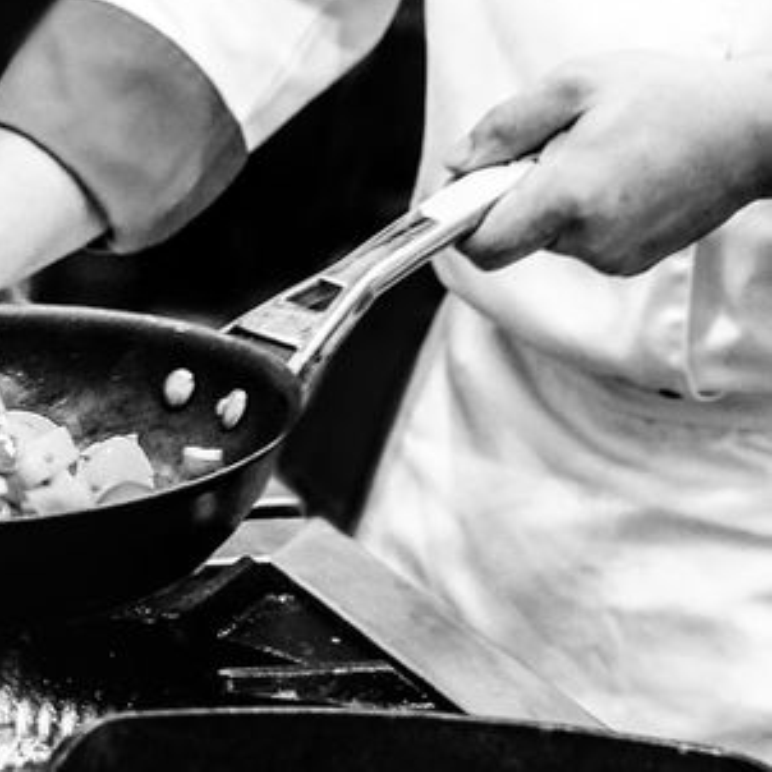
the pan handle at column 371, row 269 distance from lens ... 1.034m.
